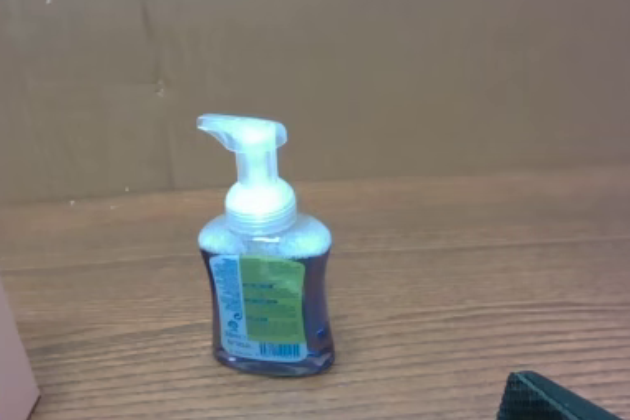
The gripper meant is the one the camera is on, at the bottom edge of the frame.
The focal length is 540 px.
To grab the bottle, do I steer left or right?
Right
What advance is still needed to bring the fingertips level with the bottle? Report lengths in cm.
20.3 cm
